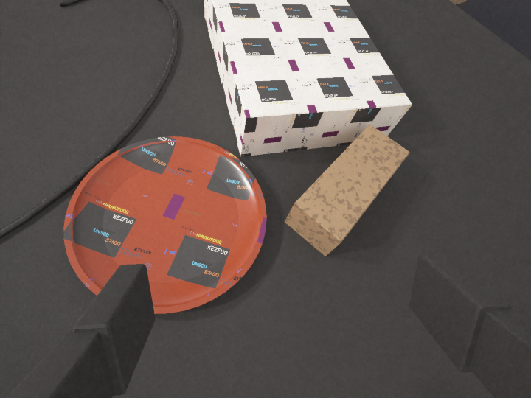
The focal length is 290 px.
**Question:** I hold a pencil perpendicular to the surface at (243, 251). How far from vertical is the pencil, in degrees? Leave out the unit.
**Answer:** 27

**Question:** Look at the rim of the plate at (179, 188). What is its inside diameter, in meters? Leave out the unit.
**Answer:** 0.13

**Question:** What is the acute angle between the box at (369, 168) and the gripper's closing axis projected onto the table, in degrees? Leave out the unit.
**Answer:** 46

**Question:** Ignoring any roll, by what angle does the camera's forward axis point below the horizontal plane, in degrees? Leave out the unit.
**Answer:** 60

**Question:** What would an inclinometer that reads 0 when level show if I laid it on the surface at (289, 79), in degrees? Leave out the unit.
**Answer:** 0

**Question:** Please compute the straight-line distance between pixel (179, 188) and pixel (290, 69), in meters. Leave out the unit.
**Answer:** 0.14

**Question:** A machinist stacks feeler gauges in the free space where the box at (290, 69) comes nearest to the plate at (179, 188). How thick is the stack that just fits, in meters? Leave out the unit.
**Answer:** 0.01

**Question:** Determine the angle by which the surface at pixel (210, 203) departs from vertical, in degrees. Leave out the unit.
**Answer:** 90

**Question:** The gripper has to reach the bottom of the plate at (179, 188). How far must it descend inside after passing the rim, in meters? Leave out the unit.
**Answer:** 0.01

